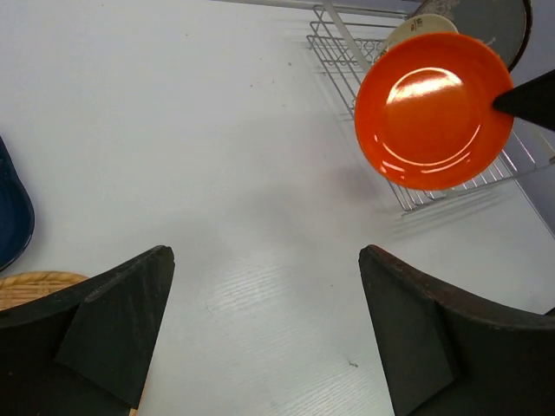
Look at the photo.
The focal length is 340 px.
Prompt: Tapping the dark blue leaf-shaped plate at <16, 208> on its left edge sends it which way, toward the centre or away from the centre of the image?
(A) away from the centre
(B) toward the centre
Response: (B)

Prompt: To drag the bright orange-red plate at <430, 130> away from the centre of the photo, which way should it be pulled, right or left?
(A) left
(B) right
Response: (B)

